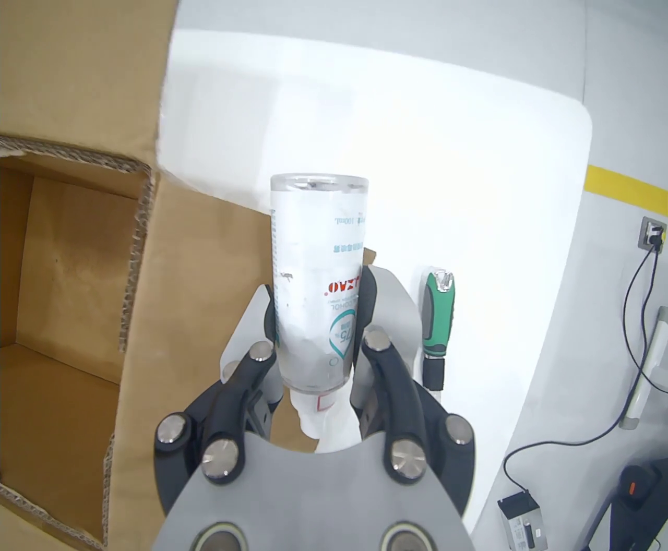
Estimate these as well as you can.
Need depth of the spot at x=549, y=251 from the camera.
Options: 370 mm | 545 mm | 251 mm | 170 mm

251 mm

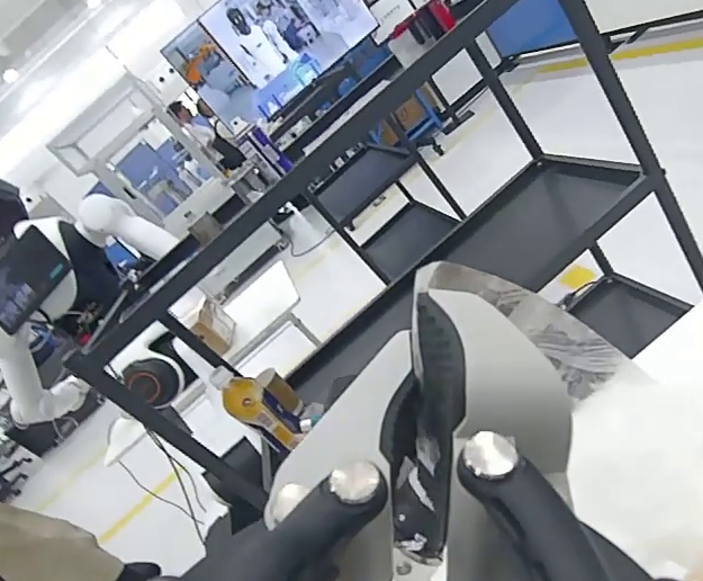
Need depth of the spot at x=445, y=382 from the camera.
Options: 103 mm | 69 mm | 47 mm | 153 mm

103 mm

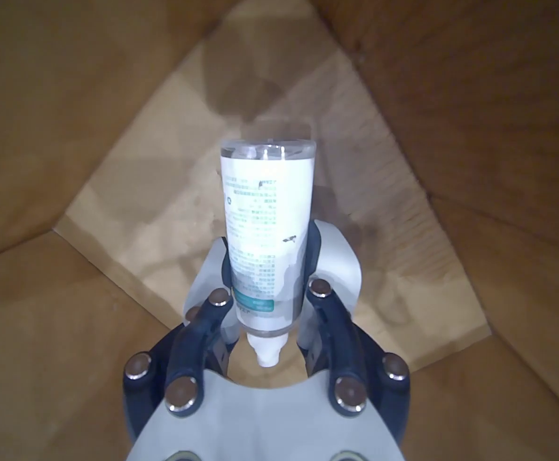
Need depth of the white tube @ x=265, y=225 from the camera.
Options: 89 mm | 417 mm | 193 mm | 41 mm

89 mm

